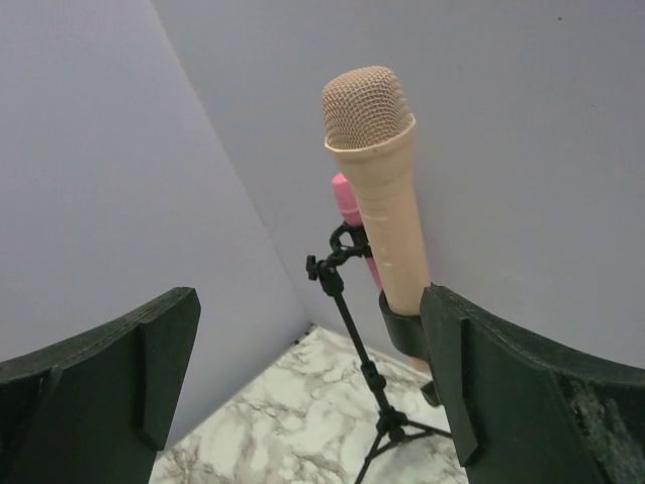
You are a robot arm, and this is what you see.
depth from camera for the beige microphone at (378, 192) Roughly 0.219 m from the viewpoint.
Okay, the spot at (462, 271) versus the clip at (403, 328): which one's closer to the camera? That would be the clip at (403, 328).
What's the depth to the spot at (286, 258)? About 0.820 m from the camera.
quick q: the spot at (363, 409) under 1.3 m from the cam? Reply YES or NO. YES
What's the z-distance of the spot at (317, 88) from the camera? Looks like 0.476 m.
